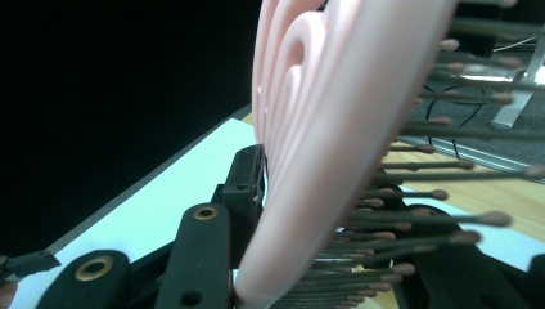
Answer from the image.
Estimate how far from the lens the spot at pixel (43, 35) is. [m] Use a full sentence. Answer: The image puts the spot at pixel (43, 35) at a depth of 0.611 m.
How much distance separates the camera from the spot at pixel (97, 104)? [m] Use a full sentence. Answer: Relative to the camera, the spot at pixel (97, 104) sits at a depth of 0.732 m.
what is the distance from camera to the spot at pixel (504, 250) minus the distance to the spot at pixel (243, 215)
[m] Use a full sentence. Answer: The difference in camera distance, the spot at pixel (504, 250) minus the spot at pixel (243, 215), is 0.202 m.
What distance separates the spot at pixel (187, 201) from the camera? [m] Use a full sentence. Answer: The estimated depth of the spot at pixel (187, 201) from the camera is 0.449 m.
